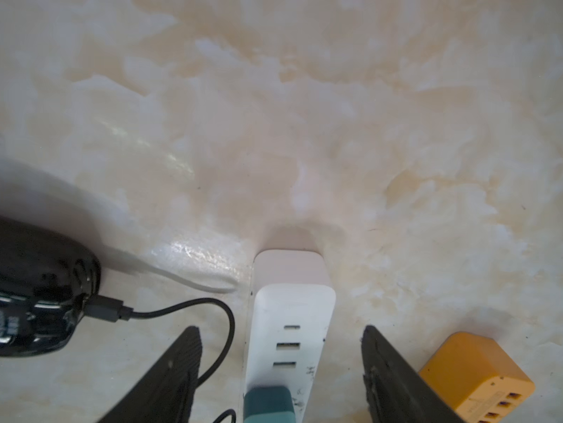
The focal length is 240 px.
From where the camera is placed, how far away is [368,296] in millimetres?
152

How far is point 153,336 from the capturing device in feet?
0.475

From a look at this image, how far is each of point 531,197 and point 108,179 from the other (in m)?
0.222

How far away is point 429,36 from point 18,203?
0.617ft

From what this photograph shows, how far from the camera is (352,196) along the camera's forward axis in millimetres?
121

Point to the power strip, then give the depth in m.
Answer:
[295,311], 0.110 m

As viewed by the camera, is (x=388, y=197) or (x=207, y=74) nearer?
(x=207, y=74)

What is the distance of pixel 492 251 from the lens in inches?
5.83

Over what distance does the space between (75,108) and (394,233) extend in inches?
6.25

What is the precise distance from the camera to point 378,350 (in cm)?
8.1

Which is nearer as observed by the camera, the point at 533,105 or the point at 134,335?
the point at 533,105

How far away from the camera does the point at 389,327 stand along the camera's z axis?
0.166 meters

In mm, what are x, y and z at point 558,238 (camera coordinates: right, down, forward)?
(177, 16, 150)

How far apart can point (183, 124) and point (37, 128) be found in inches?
2.20

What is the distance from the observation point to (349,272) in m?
0.142

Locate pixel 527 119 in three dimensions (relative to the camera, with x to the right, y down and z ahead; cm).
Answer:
(12.1, -4.3, 11.5)

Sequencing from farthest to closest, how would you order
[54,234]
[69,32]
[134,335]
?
1. [134,335]
2. [54,234]
3. [69,32]

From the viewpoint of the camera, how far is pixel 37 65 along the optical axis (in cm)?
8.5
